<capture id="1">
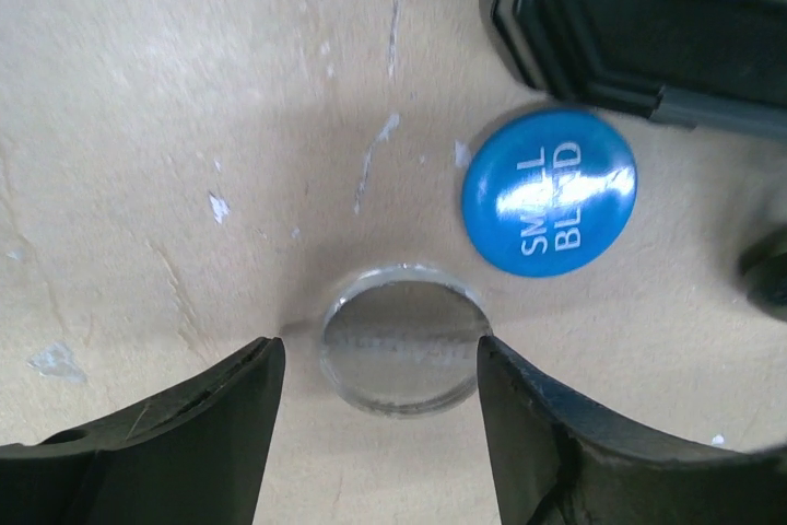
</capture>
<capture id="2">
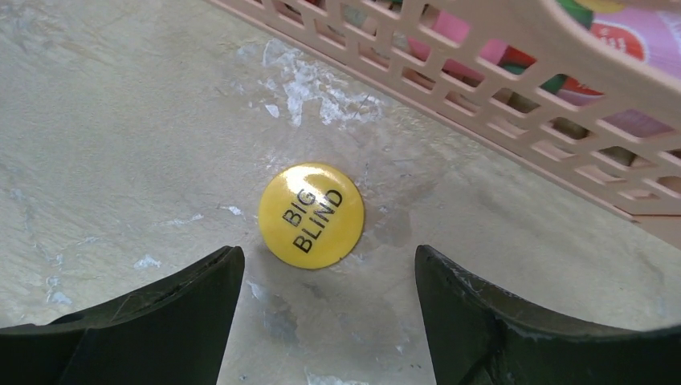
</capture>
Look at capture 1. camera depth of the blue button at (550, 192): 0.132m
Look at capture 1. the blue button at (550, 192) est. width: 0.050m
